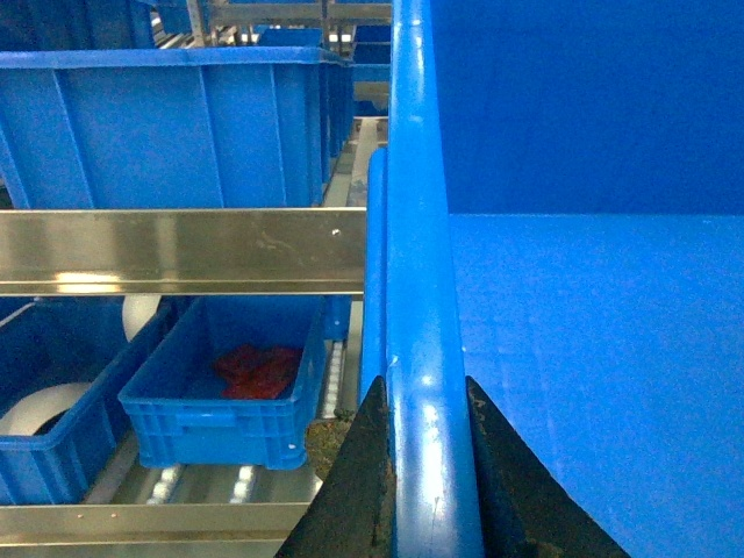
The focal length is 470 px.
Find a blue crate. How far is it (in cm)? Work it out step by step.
Location: (184, 423)
Endpoints: (129, 383), (321, 383)
Size in pixels = 321 - 129 = 192 px
True size ~ 34.7 cm
Distance from the camera = focal length * true size / size in pixels = 470 * 34.7 / 192 = 84.9 cm
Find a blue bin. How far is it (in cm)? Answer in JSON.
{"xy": [205, 127], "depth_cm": 44.3}
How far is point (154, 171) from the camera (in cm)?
46.6
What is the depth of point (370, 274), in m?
0.12
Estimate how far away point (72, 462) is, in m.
0.78
